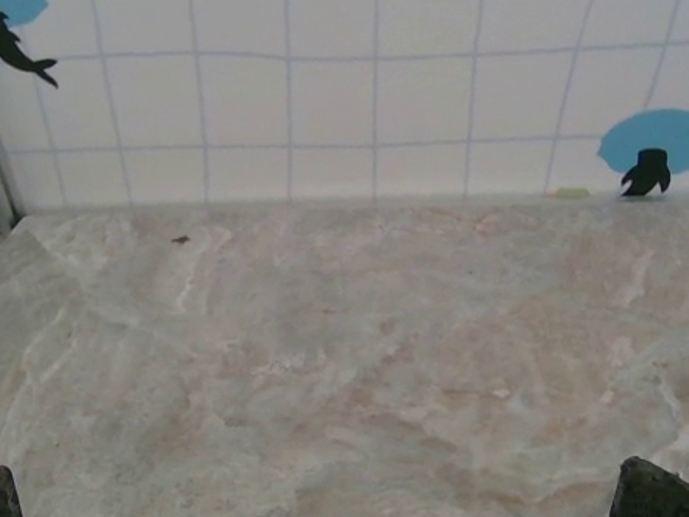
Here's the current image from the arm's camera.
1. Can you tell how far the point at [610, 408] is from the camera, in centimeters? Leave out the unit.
31.6
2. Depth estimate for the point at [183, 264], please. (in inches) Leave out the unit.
17.2
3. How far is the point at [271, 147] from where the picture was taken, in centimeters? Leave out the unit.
52.4
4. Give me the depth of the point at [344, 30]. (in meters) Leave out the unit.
0.474
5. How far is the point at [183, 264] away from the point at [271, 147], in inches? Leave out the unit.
5.6
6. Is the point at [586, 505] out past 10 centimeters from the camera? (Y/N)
Y
